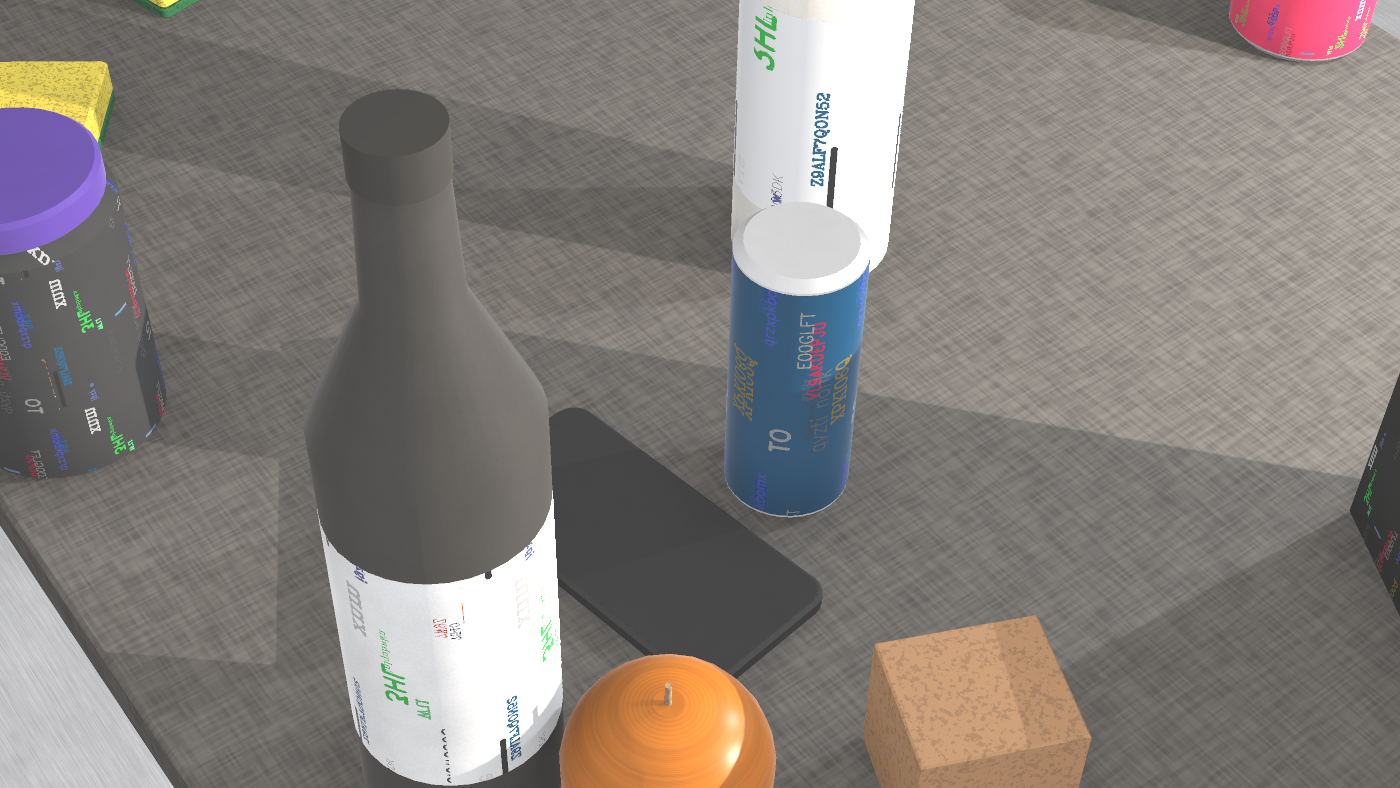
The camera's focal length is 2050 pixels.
Prompt: Is the surface at (729,396) more distant from the camera than 1600 mm?
Response: No.

Prompt: What depth does the camera see the can at (794,356) at in mm? Roughly is fine. Digits only.
Response: 789

Prompt: Identify whichever of the box at (974,711) and the phone at (665,554) lies farther from the camera.
Response: phone

Prompt: what depth is the bottle at (434,486) at
Use mm. Roughly is fine. Digits only.
Response: 611

Prompt: Guess how far the surface at (606,135) is from the lens. Use mm. Roughly is fine. Digits only.
Response: 1040

Prompt: From where the camera sits, does the surface at (1065,714) lie nearer than the surface at (36,471)?
Response: Yes.

Prompt: Depth check: is the surface at (1350,209) in front of the surface at (724,587) from the camera's point of view?
Response: No.

Prompt: what is distance of the surface at (764,147) to the camera
Use mm. Roughly is fine. Digits only.
Response: 914

